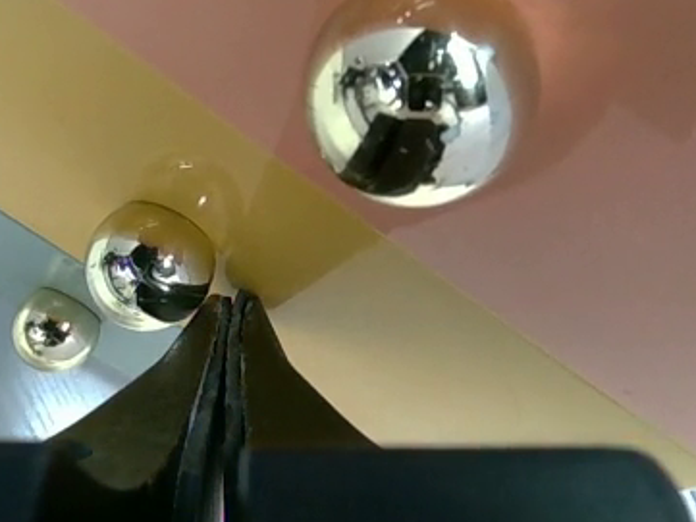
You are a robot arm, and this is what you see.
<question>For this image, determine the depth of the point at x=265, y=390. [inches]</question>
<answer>Roughly 3.8 inches.</answer>
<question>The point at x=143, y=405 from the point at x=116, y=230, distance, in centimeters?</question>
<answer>Roughly 4.9 centimeters.</answer>
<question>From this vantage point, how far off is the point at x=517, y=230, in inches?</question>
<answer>Roughly 4.3 inches.</answer>
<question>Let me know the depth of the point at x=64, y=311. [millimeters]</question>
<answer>Roughly 186 millimeters.</answer>
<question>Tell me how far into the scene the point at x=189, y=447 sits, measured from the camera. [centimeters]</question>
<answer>Roughly 7.7 centimeters.</answer>
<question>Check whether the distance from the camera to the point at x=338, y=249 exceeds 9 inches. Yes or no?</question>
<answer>No.</answer>
